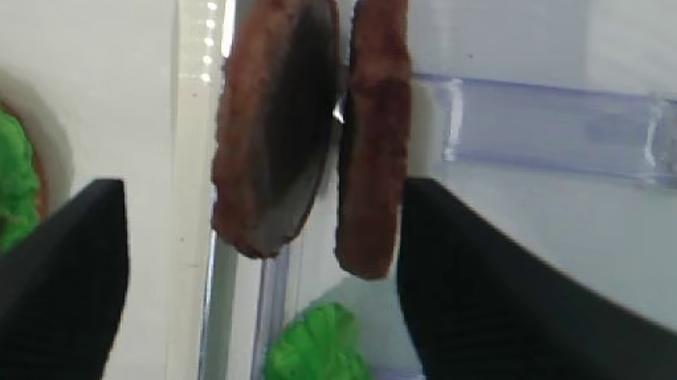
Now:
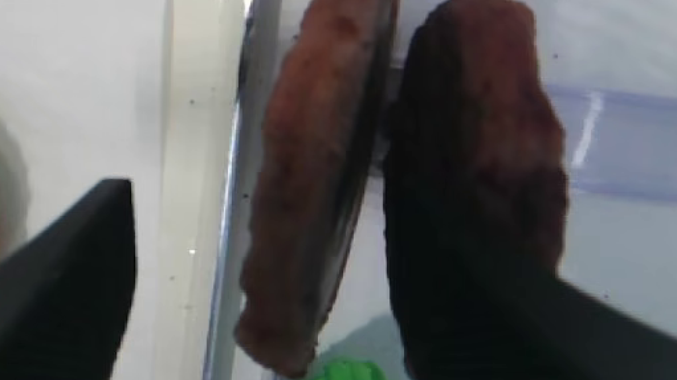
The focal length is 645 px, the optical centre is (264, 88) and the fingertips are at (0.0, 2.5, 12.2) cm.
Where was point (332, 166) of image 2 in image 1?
[264, 88]
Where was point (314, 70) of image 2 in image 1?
[253, 29]
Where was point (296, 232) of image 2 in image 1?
[240, 131]
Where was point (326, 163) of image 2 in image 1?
[259, 85]
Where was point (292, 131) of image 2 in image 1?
[237, 65]
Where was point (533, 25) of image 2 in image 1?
[405, 4]
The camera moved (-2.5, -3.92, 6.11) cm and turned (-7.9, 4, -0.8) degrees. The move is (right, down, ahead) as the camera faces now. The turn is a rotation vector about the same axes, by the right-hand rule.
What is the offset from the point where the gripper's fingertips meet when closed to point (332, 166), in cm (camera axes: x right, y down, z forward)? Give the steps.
Same point in image 1: (264, 88)
Lens distortion: small
Without the rotation = (264, 88) rotated by (7.9, -4, 0.8) degrees = (219, -2)
Disparity in y = -2 - 166 = -168 px
Pixels from centre = -2 - 88 = -90 px
Depth = (focal length * move down - pixels from centre * move ahead) / disparity = (645 * (-3.92) - (-90) * 6.11) / (-168) = (-2528.4 - (-549.9)) / (-168) = -1978.5 / (-168) = 11.8 cm
Right of the camera = (x - centre x) * depth / focal length = (332 - 264) * 11.8 / 645 = 1.2 cm
Down from the camera = (y - centre y) * depth / focal length = (166 - 88) * 11.8 / 645 = 1.4 cm
From the fingertips = (right, down, depth) - fingertips = (1.2, 1.4, 11.8) - (0.0, 2.5, 12.2) = (1.2, -1.1, -0.4) cm
Would closing now pinch that exact spot? maybe
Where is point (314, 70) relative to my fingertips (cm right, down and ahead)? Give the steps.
Same point in image 1: (253, 29)
Lens distortion: small
Without the rotation = (253, 29) rotated by (7.9, -4, 0.8) degrees = (208, -63)
Disparity in y = -63 - 70 = -133 px
Pixels from centre = -63 - 88 = -151 px
Depth = (focal length * move down - pixels from centre * move ahead) / disparity = (645 * (-3.92) - (-151) * 6.11) / (-133) = (-2528.4 - (-922.61)) / (-133) = -1605.79 / (-133) = 12.1 cm
Right of the camera = (x - centre x) * depth / focal length = (314 - 264) * 12.1 / 645 = 0.9 cm
Down from the camera = (y - centre y) * depth / focal length = (70 - 88) * 12.1 / 645 = -0.3 cm
From the fingertips = (right, down, depth) - fingertips = (0.9, -0.3, 12.1) - (0.0, 2.5, 12.2) = (0.9, -2.8, -0.1) cm
Would closing now pinch that exact spot? no
